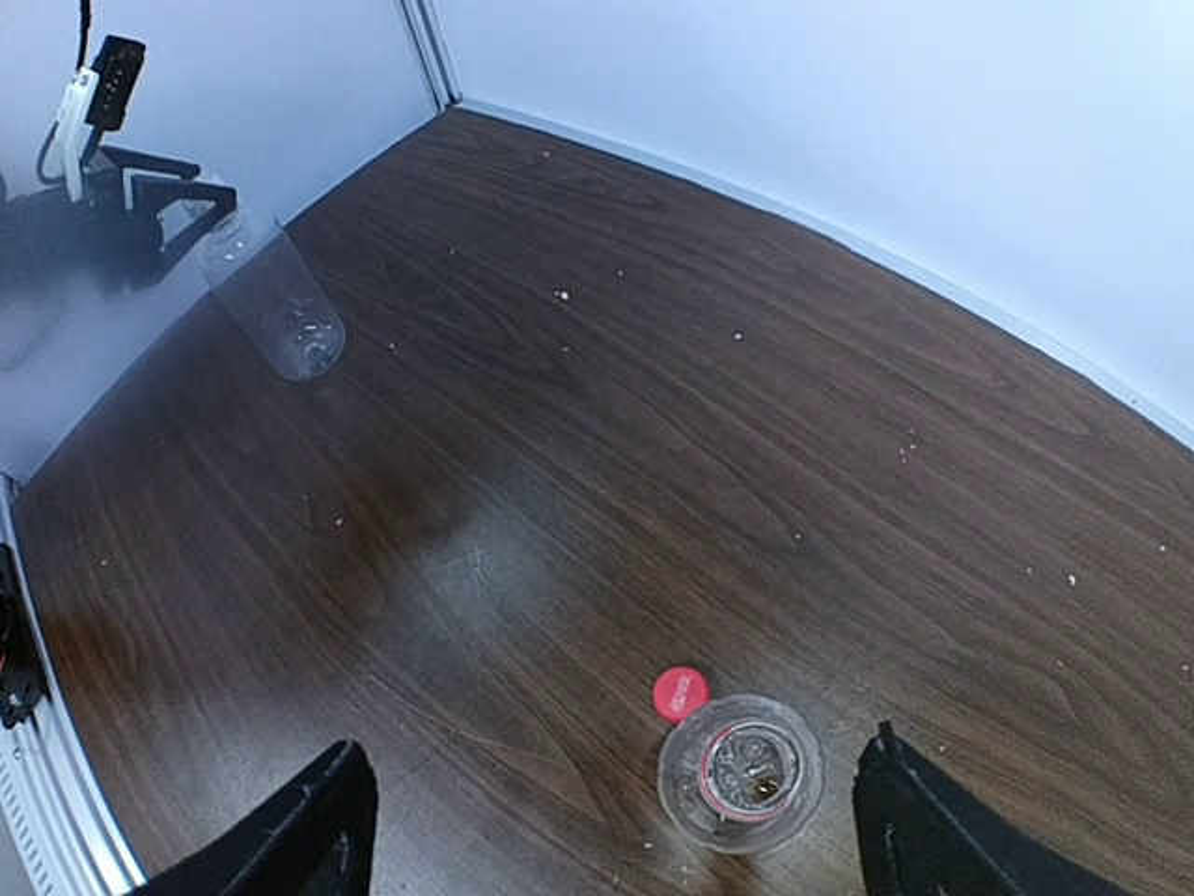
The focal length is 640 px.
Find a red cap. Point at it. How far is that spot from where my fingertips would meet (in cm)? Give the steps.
Where the fingertips would meet: pixel (616, 783), depth ≈ 9.2 cm
Red cap: pixel (681, 689), depth ≈ 30.7 cm
Forward = object depth − fingertip depth = 30.7 − 9.2 = 21.5 cm
Right of the fingertips ≈ 3.7 cm
Down from the fingertips ≈ 7.1 cm
Straight-line distance = √(forward² + right² + down²) = √(21.5² + 3.7² + 7.1²) = 22.9 cm
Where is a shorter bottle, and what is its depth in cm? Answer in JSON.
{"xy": [254, 269], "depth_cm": 38.0}
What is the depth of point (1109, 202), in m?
0.302
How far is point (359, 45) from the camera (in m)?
0.608
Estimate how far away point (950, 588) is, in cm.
32.3
